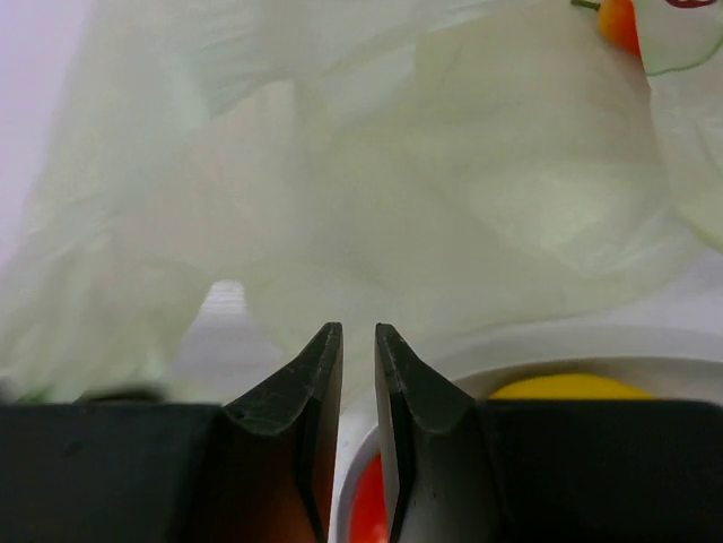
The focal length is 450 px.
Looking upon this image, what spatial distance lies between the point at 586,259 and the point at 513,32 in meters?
0.164

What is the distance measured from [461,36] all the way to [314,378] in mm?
292

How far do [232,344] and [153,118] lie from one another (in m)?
0.171

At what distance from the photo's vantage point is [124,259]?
29.0cm

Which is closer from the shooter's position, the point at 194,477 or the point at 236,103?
the point at 194,477

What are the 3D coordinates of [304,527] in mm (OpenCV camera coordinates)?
(-8, 40, 69)

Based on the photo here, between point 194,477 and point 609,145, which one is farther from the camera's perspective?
point 609,145

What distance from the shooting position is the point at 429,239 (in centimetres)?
29.0

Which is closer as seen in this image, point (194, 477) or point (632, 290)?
point (194, 477)

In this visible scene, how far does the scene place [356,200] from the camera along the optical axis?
0.969 ft

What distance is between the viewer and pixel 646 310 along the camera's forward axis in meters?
0.276

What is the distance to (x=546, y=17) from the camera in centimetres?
30.0

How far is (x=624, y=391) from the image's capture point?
0.732 ft

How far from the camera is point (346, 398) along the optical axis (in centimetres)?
28.8

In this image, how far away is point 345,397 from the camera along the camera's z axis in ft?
0.943

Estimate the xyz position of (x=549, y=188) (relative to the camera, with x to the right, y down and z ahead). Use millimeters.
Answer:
(127, -56, 288)

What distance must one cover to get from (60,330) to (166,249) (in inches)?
3.46

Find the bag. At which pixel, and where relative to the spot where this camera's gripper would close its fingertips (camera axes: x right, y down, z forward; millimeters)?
(395, 170), offset (26, -90, 146)
